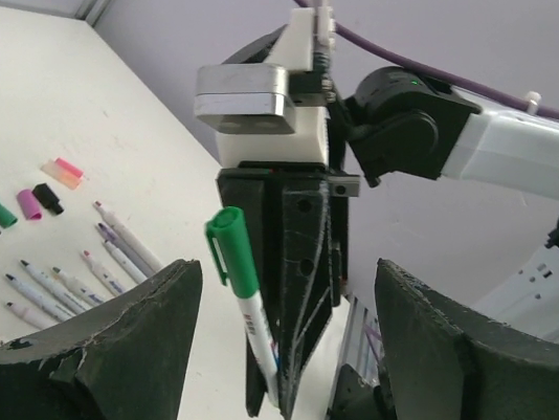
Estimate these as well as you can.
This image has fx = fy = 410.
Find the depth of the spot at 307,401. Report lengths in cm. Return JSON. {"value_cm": 50.3}
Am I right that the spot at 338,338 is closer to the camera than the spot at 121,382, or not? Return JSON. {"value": false}
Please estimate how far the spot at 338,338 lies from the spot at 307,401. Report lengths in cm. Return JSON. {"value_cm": 16.6}
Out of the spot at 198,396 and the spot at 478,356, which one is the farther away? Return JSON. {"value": "spot at 198,396"}
